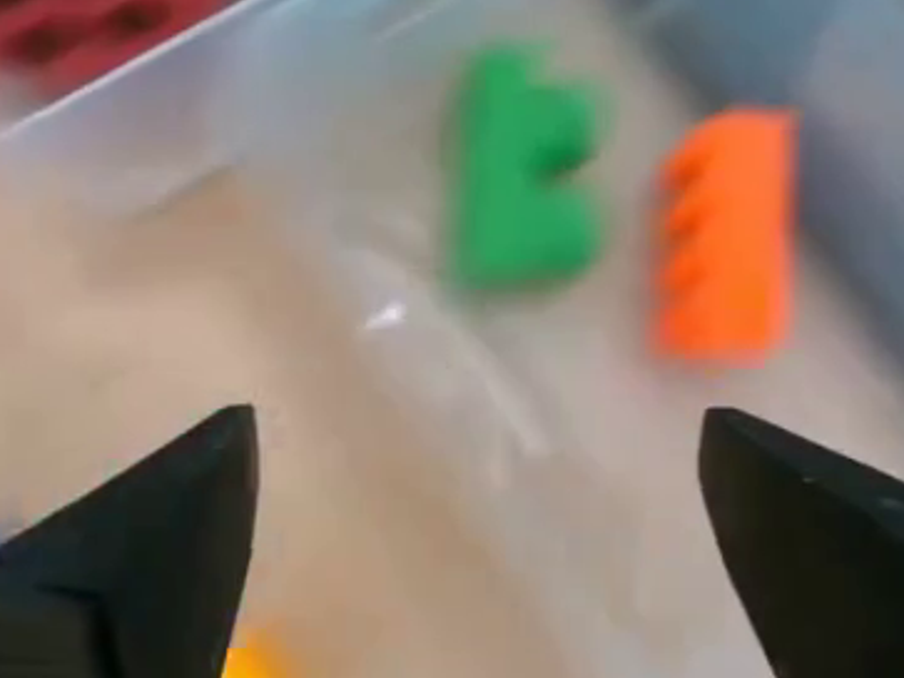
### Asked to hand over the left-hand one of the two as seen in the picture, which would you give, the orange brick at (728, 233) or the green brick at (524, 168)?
the green brick

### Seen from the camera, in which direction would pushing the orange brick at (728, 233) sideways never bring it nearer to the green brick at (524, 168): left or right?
right

